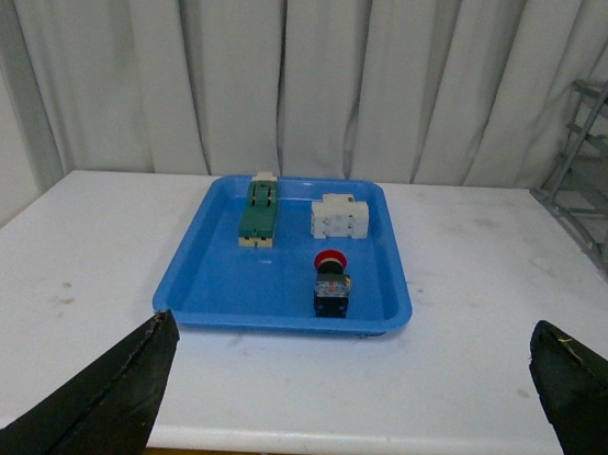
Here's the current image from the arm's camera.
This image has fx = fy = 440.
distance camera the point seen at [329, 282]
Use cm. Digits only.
47
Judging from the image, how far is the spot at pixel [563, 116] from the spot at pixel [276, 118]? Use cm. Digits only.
44
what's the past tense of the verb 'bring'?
brought
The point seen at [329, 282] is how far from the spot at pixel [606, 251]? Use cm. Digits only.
37
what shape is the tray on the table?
a rectangle with rounded corners
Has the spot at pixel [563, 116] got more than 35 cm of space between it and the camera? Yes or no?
yes
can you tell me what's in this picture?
a blue tray holding a green item, a white blocky item and a black item with a red round part sits on a white table, with pale panels behind it and dark gripper fingers at the lower corners.
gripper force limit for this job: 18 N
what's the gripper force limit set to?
18 N
